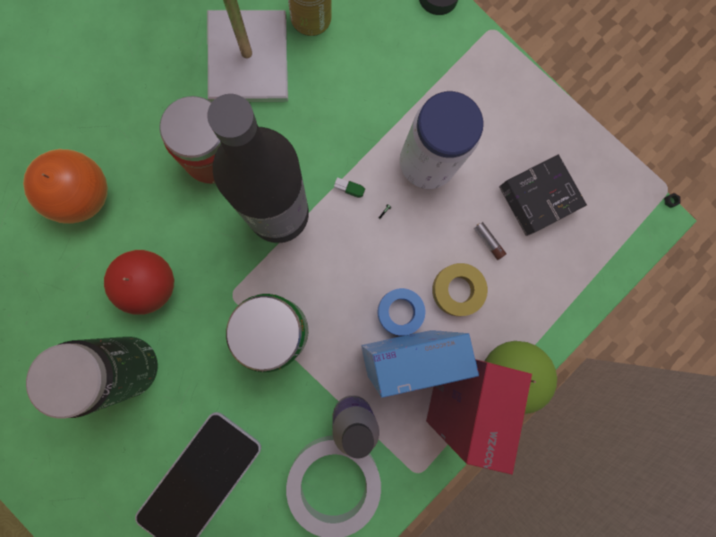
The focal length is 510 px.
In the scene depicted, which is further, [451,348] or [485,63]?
[485,63]

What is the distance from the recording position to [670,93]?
5.008 feet

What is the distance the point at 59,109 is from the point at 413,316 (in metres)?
0.508

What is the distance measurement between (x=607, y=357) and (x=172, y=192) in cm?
127.5

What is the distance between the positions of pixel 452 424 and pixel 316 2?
491mm

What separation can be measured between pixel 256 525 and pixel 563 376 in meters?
1.077

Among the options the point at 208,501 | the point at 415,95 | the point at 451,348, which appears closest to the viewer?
the point at 451,348

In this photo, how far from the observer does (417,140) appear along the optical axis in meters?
0.535

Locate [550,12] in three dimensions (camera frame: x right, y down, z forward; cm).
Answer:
(58.0, -77.1, 153.4)

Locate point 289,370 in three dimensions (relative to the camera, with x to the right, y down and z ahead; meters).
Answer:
(-0.083, 0.124, 0.616)

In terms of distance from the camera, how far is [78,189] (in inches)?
21.98

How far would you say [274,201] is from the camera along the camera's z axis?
1.448 feet

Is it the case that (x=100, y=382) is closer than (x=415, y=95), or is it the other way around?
(x=100, y=382)

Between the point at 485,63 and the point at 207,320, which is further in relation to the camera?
the point at 485,63

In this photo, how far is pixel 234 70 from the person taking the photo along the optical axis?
2.087 ft

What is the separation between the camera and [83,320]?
0.610m

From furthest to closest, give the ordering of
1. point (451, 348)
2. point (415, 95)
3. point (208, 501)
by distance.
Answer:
point (415, 95) > point (208, 501) > point (451, 348)

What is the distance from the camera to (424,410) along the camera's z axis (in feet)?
2.026

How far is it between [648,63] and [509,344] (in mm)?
1373

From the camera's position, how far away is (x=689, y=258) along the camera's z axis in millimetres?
1476

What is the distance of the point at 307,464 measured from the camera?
0.582m

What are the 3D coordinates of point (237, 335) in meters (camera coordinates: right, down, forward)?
(-0.120, 0.067, 0.510)

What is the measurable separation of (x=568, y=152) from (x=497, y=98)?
0.117 meters
